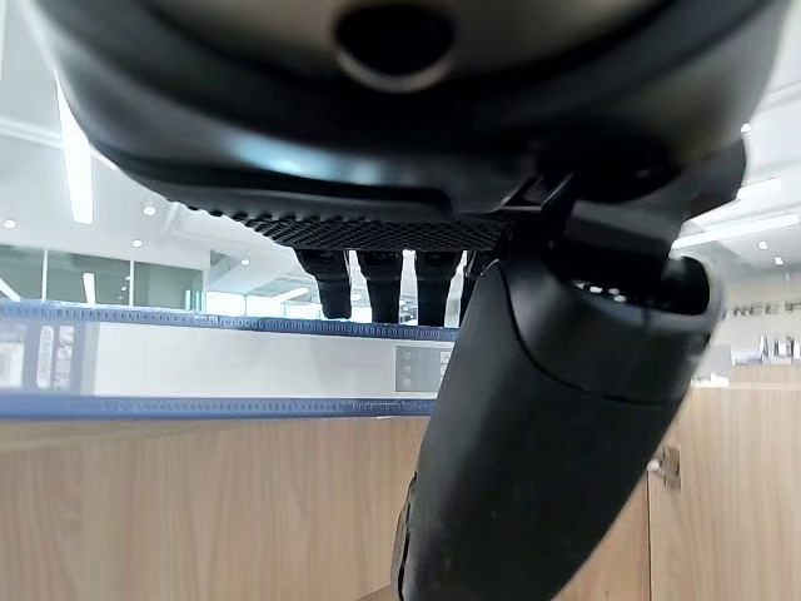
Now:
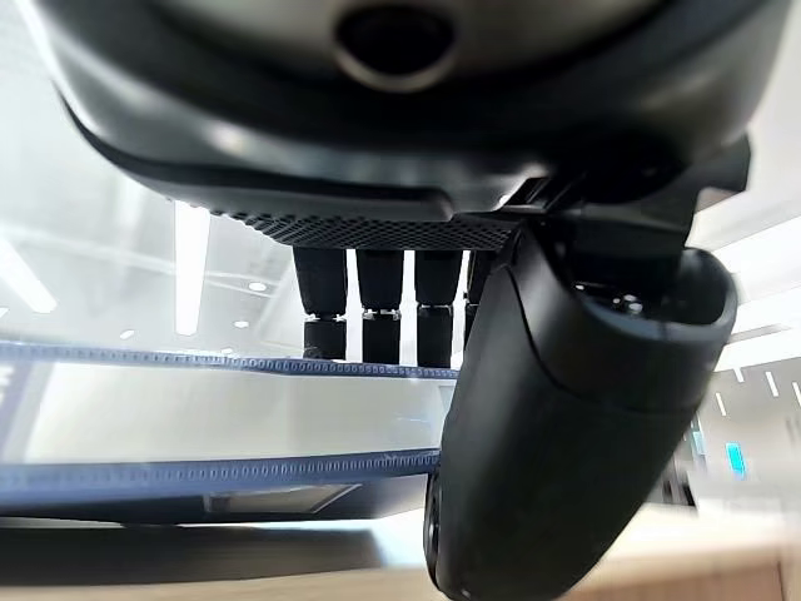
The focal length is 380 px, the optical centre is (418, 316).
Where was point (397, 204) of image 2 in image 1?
on the gripper
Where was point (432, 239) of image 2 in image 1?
on the gripper
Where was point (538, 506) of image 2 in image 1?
on the gripper
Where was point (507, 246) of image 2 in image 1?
on the gripper
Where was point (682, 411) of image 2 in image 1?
on the gripper
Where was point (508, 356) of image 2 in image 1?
on the gripper
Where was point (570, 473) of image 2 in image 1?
on the gripper
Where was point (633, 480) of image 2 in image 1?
on the gripper
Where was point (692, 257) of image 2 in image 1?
on the gripper
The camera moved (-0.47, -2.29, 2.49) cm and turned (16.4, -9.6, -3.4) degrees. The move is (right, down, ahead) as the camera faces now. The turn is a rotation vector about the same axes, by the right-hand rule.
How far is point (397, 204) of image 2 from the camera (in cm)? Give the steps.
Match in image 1: it moves with the camera, so can't triangulate
Depth by eye: about 6.4 cm
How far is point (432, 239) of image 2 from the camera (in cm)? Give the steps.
Match in image 1: it moves with the camera, so can't triangulate
Depth by eye: about 9.2 cm
